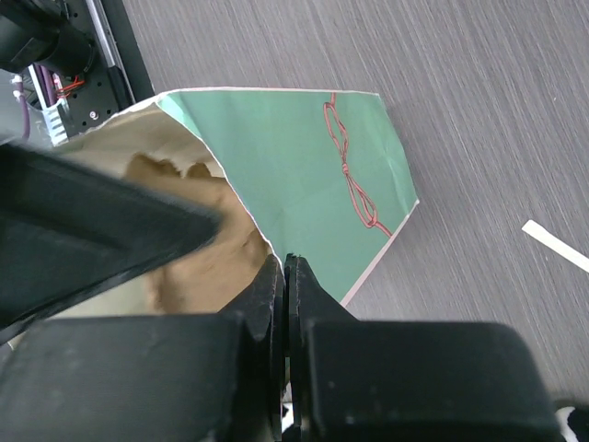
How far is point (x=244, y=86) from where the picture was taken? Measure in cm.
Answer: It's 45.3 cm away.
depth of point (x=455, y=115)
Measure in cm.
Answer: Depth: 40.9 cm.
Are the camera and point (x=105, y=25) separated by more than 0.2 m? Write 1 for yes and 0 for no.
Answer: 1
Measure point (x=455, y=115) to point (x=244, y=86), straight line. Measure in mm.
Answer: It's about 256 mm.
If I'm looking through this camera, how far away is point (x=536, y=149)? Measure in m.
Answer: The depth is 0.395 m.
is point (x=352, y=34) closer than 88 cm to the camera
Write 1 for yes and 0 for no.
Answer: 1
